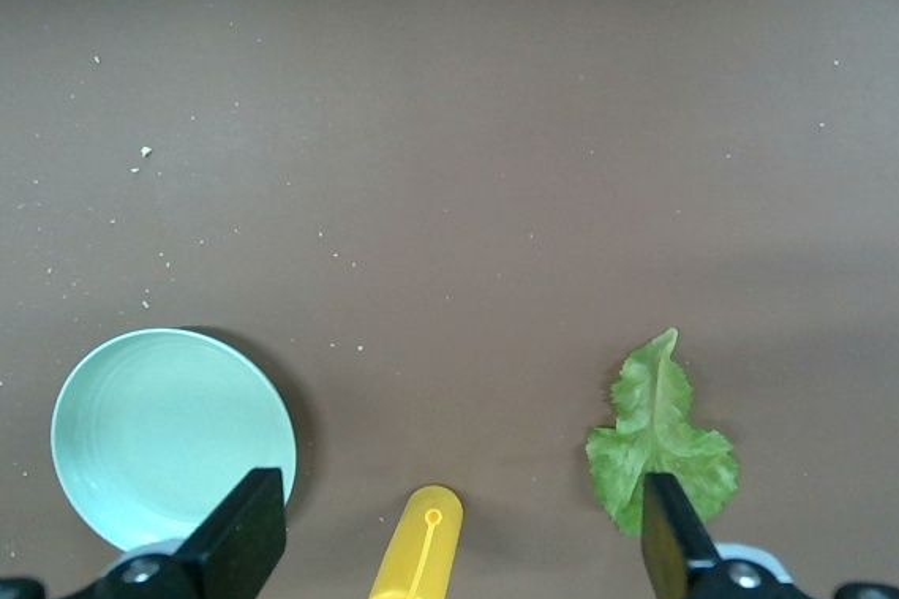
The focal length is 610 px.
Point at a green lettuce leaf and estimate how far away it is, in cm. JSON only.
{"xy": [651, 438], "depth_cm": 47.9}
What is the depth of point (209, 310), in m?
0.492
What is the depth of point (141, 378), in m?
0.491
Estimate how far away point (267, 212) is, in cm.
48.0
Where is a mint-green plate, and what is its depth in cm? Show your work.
Location: (166, 414)
Opposite edges: (58, 472), (273, 390)
Size in pixels = √((273 - 58)² + (472 - 390)²) = 230 px
Real size ≈ 19.1 cm
Distance from the camera = focal length · real size / size in pixels = 610 · 19.1 / 230 = 50.7 cm
